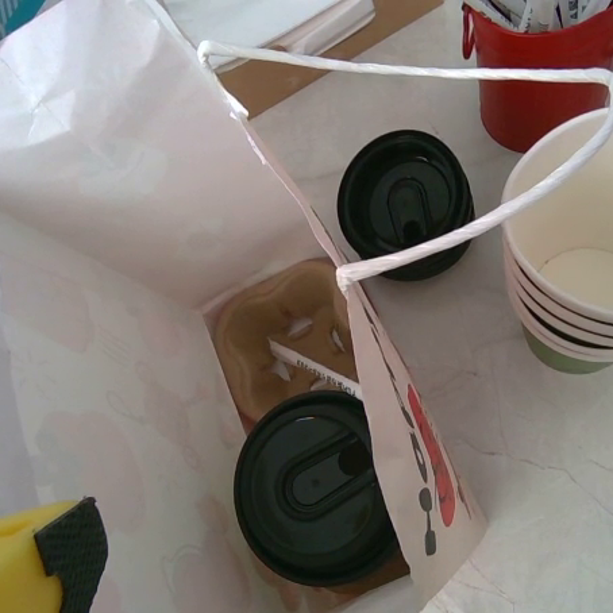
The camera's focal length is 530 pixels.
If the gripper moved a little to the right in this view, would it get closer to the brown pulp carrier?
Answer:
No.
Turn this photo upside down. Is the brown pulp carrier then to the left or right of the gripper?
Answer:
Right.
After exchanging the positions of the brown pulp carrier and the black lid, would the camera see the black lid as the more distant of the two?
Answer:
Yes.
